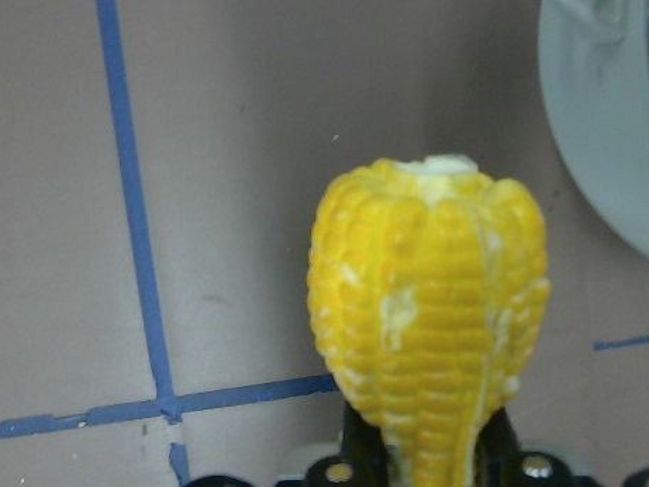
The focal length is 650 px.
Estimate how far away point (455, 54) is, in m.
0.350
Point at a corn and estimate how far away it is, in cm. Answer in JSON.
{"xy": [427, 282], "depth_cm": 12.3}
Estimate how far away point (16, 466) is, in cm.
36.3
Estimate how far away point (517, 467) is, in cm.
11.4
